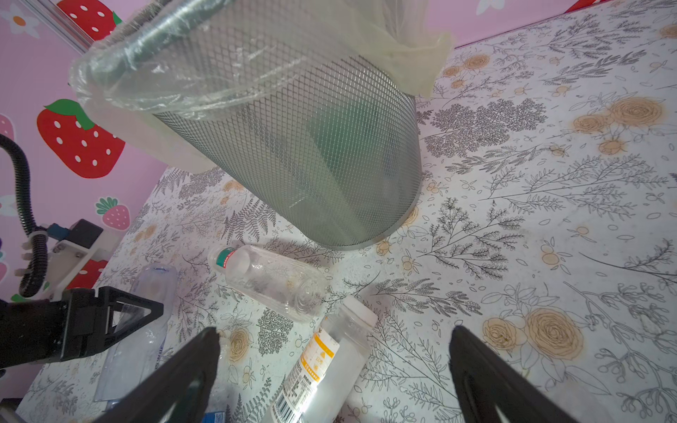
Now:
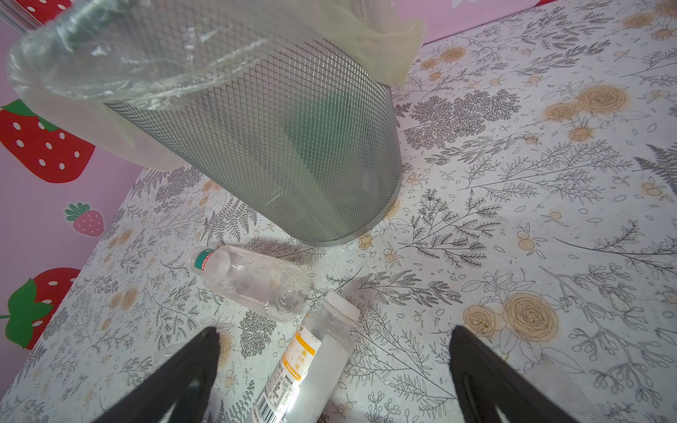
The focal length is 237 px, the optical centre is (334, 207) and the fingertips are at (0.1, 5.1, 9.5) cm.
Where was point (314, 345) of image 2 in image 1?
[332, 347]
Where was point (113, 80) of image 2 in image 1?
[166, 94]
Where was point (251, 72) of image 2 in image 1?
[289, 87]
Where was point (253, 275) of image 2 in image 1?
[271, 274]
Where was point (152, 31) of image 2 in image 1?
[204, 51]
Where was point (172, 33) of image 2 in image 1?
[222, 52]
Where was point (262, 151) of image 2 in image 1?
[292, 159]
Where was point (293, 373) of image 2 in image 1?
[311, 373]
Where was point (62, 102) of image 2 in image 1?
[118, 112]
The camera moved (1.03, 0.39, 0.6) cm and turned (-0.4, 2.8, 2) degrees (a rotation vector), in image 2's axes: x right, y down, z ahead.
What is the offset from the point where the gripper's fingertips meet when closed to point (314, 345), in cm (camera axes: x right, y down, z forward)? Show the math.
Same point in image 1: (332, 347)
Lens distortion: small
With the camera's turn undone = (332, 347) rotated by (0.4, -2.8, -2) degrees = (325, 345)
Parallax in x = 325 - 314 = 11 px
Pixels from centre = 325 - 334 = -9 px
Depth = (focal length × move right - pixels from centre × move ahead) / parallax = (237 × 1.03 - (-9) × 0.6) / 11 = (244.11 - (-5.4)) / 11 = 249.51 / 11 = 22.7 cm
Right of the camera ≈ -1.9 cm
Down from the camera ≈ 12.3 cm
Offset = (right, down, depth) - fingertips = (-1.9, 12.3, 22.7) - (0.1, 5.1, 9.5) = (-2.0, 7.2, 13.2) cm
Would closing now pinch that exact spot? no
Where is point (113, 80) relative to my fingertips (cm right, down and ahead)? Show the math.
Same point in image 1: (166, 94)
Lens distortion: small
With the camera's turn undone = (166, 94) rotated by (0.4, -2.8, -2) degrees = (143, 94)
Parallax in x = 143 - 113 = 30 px
Pixels from centre = 143 - 334 = -191 px
Depth = (focal length × move right - pixels from centre × move ahead) / parallax = (237 × 1.03 - (-191) × 0.6) / 30 = (244.11 - (-114.6)) / 30 = 358.71 / 30 = 12.0 cm
Right of the camera ≈ -11.2 cm
Down from the camera ≈ -6.0 cm
Offset = (right, down, depth) - fingertips = (-11.2, -6.0, 12.0) - (0.1, 5.1, 9.5) = (-11.3, -11.1, 2.5) cm
Would closing now pinch that exact spot? no
